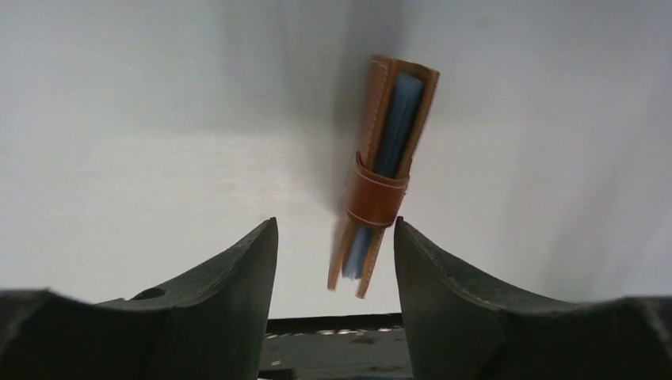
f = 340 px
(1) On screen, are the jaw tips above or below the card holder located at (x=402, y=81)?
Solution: Below.
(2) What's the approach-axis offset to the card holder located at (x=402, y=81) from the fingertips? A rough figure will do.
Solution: 5cm.
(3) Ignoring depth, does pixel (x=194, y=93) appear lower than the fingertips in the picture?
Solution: No.
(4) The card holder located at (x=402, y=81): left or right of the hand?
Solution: Right.
